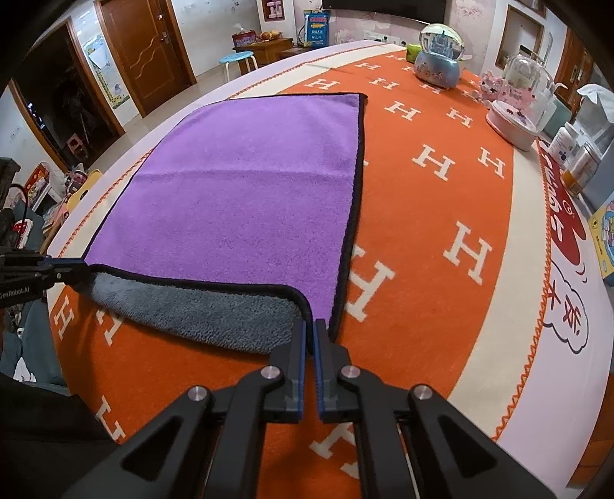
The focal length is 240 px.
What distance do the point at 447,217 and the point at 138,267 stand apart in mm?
291

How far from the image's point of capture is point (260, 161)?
22.1 cm

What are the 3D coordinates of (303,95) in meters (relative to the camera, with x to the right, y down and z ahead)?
(-0.007, -0.254, 0.287)

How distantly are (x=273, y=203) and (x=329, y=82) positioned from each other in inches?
11.93

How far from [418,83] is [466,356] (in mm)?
489

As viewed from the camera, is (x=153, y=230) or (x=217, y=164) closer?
(x=153, y=230)

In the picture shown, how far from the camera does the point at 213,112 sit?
0.941 feet

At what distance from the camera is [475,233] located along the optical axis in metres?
0.178

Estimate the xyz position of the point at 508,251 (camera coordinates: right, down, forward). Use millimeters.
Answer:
(196, -12, 167)

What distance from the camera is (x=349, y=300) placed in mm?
160

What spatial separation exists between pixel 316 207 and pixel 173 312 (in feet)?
0.454

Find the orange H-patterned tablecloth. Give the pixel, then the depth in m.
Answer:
(441, 215), 0.187 m

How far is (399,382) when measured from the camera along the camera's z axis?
13.3 cm

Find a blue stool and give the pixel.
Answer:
(236, 57)

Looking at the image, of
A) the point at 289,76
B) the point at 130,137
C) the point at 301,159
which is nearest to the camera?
the point at 301,159

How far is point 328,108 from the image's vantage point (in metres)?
0.262

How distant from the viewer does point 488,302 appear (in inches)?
5.89

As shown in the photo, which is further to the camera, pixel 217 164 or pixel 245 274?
pixel 217 164

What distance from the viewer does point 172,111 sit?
1.890 metres
